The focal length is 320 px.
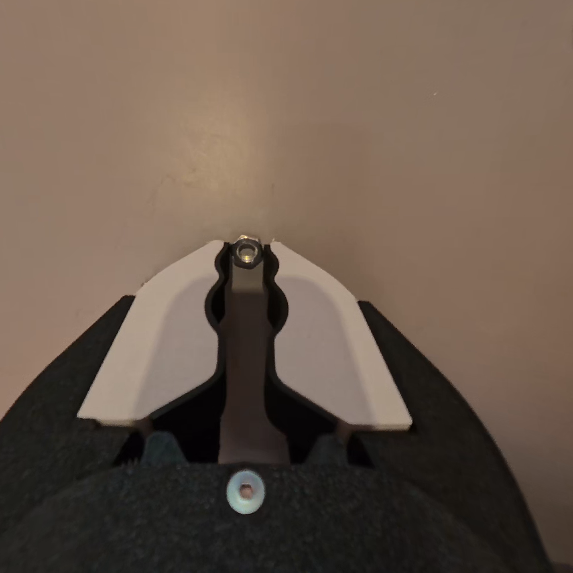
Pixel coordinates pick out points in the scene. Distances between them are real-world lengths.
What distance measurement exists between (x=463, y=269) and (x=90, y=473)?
0.17m

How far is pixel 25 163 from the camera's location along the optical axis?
0.409ft

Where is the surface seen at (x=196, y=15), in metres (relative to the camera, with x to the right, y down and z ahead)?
(-0.040, -0.117, 0.129)

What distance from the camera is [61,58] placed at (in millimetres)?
122

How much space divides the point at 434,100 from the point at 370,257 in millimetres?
77

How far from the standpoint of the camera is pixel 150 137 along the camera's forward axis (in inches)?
5.22

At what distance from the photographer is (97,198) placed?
13.2 centimetres

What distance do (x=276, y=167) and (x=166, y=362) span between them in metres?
0.10

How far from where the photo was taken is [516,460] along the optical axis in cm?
18.6

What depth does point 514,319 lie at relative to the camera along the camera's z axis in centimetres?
17.5

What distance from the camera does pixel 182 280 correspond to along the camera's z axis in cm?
9.7

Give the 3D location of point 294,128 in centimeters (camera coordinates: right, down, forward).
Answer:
(0.2, -7.2, 14.3)

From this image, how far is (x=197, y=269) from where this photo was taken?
0.337ft

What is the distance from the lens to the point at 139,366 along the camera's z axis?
0.07m

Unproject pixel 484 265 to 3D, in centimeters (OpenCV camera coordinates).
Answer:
(9.3, -1.1, 16.8)

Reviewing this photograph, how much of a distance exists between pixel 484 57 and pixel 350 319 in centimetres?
14.8

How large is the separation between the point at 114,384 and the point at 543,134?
206 millimetres
